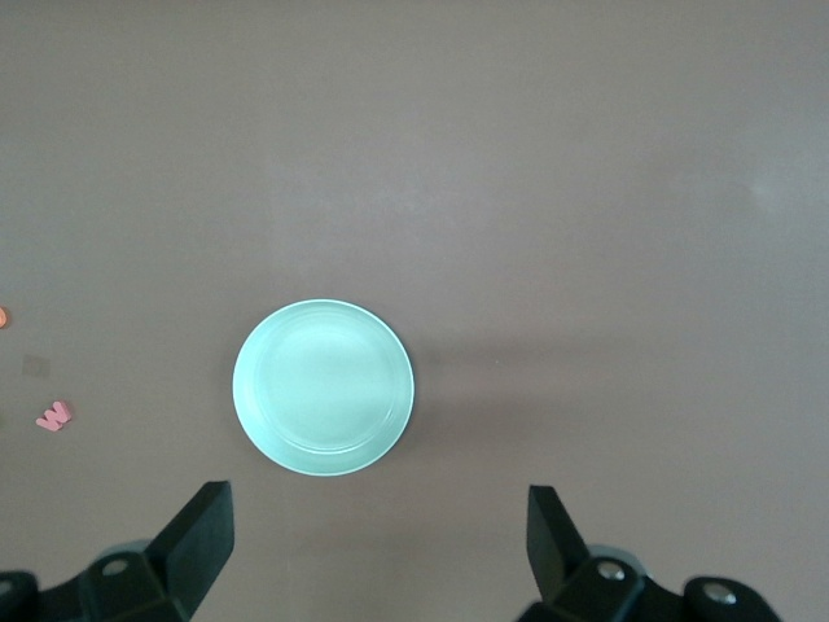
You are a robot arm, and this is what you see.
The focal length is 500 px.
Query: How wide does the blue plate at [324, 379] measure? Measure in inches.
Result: 7.8in
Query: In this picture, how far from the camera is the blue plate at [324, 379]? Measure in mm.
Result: 569mm
